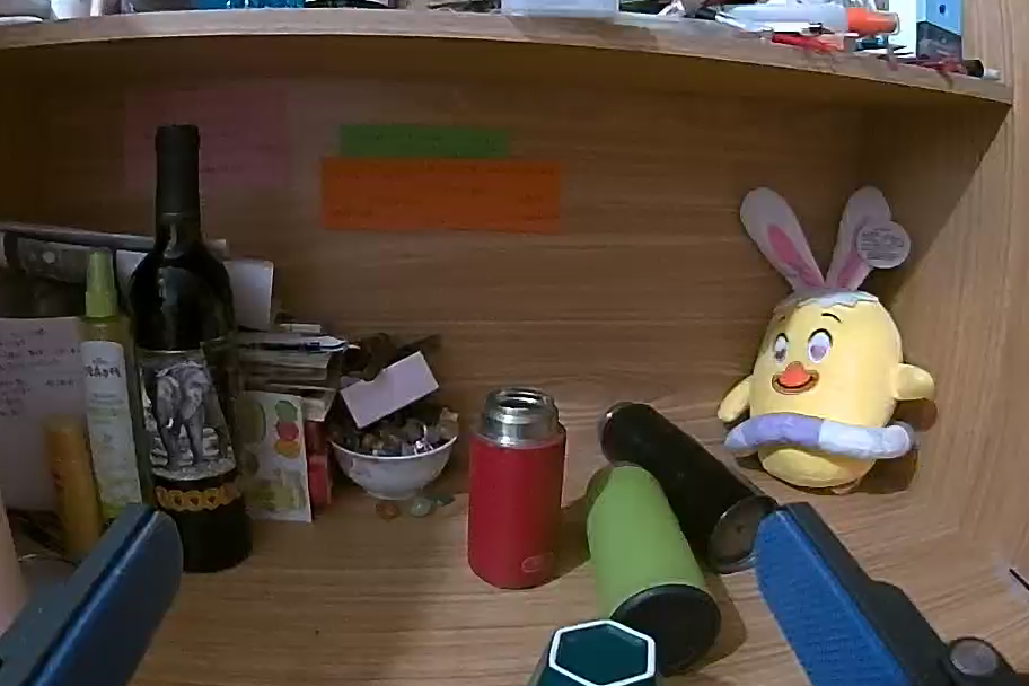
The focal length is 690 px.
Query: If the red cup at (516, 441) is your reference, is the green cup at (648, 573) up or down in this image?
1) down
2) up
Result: 1
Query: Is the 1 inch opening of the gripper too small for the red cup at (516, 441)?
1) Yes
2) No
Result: 1
